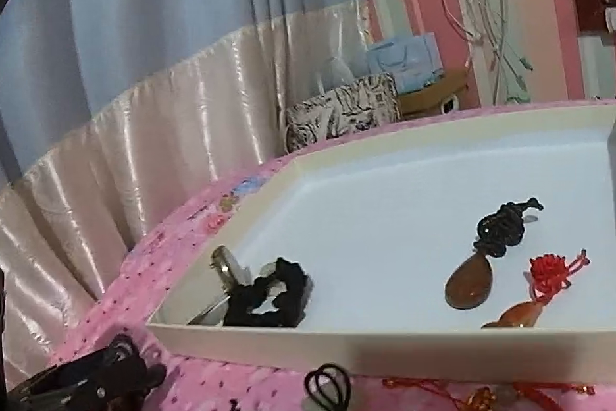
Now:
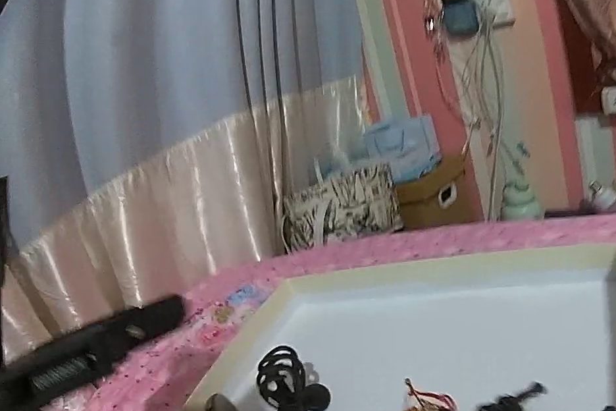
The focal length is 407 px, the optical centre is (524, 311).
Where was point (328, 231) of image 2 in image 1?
[331, 137]
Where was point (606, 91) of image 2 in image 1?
[610, 10]
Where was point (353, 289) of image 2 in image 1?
[360, 159]
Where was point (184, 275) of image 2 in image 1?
[186, 185]
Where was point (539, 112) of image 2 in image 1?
[543, 29]
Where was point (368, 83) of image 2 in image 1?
[370, 4]
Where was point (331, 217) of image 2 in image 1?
[334, 125]
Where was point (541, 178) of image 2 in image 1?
[543, 92]
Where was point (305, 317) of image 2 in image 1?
[310, 192]
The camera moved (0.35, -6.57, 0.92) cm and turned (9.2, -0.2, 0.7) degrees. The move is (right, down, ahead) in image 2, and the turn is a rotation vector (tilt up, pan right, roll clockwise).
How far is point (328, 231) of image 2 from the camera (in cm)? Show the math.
Same point in image 1: (331, 137)
Lens distortion: too large to triangulate
Depth by eye ≈ 72.3 cm
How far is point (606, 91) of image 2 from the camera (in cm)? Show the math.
Same point in image 1: (610, 10)
Lens distortion: too large to triangulate
Depth by eye ≈ 85.2 cm
